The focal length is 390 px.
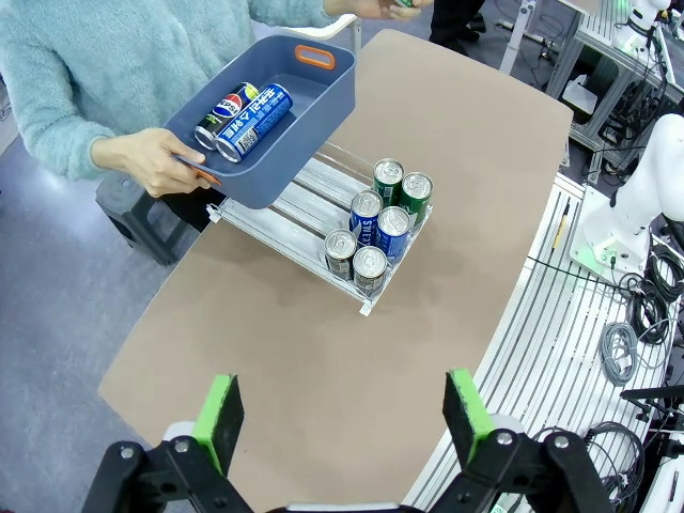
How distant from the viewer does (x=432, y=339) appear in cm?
66.4

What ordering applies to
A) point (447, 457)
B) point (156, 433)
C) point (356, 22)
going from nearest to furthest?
point (156, 433) < point (447, 457) < point (356, 22)

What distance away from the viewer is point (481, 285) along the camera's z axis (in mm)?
698

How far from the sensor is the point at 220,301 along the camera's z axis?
0.702 m

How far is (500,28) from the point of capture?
2336 millimetres

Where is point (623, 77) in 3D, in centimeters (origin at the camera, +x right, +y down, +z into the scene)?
(129.1, -84.2, 129.4)

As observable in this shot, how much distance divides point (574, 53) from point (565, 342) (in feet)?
4.584

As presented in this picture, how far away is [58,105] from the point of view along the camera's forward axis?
1.527 ft

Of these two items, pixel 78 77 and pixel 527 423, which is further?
pixel 527 423

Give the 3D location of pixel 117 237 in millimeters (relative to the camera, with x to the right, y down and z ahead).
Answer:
(-1189, -115, 1773)

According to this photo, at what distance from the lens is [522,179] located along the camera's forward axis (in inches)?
30.80

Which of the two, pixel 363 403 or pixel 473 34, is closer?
pixel 363 403

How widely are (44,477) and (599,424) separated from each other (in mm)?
2310

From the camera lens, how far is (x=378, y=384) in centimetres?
64.0

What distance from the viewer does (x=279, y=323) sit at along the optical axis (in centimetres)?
68.4

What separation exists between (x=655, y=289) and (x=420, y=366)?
721 mm

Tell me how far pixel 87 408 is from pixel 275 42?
176.5cm

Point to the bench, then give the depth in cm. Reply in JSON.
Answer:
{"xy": [321, 353], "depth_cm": 66.3}
